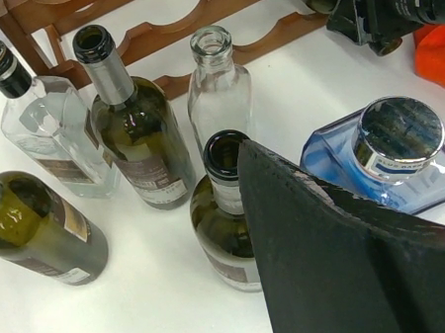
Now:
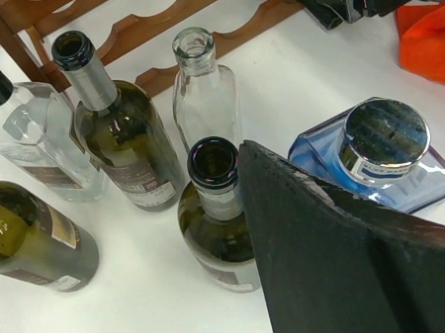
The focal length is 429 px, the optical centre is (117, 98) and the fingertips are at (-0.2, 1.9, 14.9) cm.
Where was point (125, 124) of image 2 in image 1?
[140, 119]
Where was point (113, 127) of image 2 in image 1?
[128, 122]
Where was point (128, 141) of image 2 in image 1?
[142, 137]
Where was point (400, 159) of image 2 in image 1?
[414, 155]
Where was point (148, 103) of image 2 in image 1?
[164, 101]
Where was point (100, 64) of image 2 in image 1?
[119, 60]
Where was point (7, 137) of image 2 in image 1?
[23, 130]
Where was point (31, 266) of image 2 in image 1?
[42, 256]
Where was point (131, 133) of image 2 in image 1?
[145, 129]
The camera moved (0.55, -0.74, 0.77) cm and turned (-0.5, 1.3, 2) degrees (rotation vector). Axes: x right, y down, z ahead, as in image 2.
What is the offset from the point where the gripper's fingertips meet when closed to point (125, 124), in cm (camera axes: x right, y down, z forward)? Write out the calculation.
Same point in image 1: (140, 119)
Lens distortion: small
Corrected for the turn = (140, 119) rotated by (0.5, -1.3, -2) degrees = (131, 115)
Shift in y = 115 - 124 = -9 px, too small to triangulate
Depth by eye: about 35.4 cm
Right of the camera = (x - centre x) * depth / focal length = (125 - 117) * 35.4 / 429 = 0.7 cm
Down from the camera = (y - centre y) * depth / focal length = (124 - 98) * 35.4 / 429 = 2.1 cm
From the fingertips = (right, down, depth) - fingertips = (0.7, 2.1, 35.4) - (-0.2, 1.9, 14.9) = (0.9, 0.2, 20.5) cm
If I closed now, would that point be between the fingertips? no
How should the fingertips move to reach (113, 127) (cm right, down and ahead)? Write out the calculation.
Same point in image 1: (128, 122)
Lens distortion: small
Corrected for the turn = (128, 122) rotated by (0.5, -1.3, -2) degrees = (119, 118)
Shift in y = 118 - 127 = -9 px, too small to triangulate
Depth by eye: about 35.4 cm
Right of the camera = (x - centre x) * depth / focal length = (113 - 117) * 35.4 / 429 = -0.3 cm
Down from the camera = (y - centre y) * depth / focal length = (127 - 98) * 35.4 / 429 = 2.4 cm
From the fingertips = (right, down, depth) - fingertips = (-0.3, 2.4, 35.4) - (-0.2, 1.9, 14.9) = (-0.1, 0.5, 20.5) cm
If I closed now, would that point be between the fingertips? no
